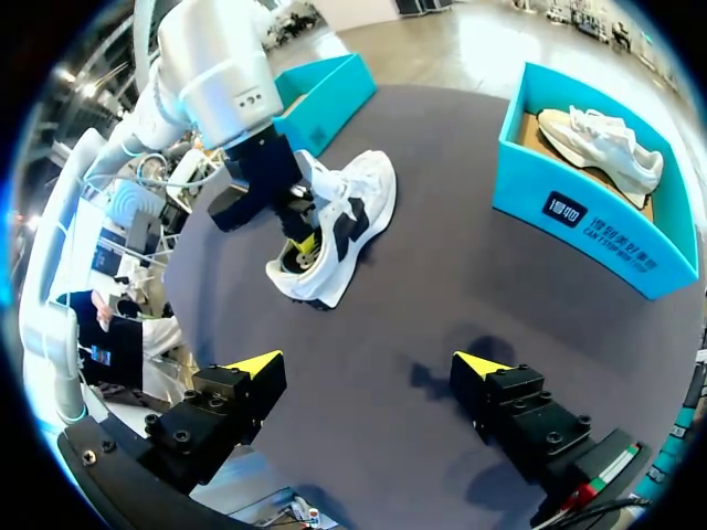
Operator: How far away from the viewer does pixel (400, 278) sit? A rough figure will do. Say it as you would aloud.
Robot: Three hundred forty-seven millimetres
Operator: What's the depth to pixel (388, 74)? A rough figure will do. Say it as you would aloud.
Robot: Five hundred forty-five millimetres
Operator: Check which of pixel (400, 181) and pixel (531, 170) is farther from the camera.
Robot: Pixel (400, 181)
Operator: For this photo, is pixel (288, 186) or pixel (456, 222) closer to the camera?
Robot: Pixel (288, 186)
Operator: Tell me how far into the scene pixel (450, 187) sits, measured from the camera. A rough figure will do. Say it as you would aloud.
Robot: Three hundred sixty millimetres
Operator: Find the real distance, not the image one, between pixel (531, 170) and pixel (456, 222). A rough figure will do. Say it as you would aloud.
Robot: One hundred fifty-three millimetres
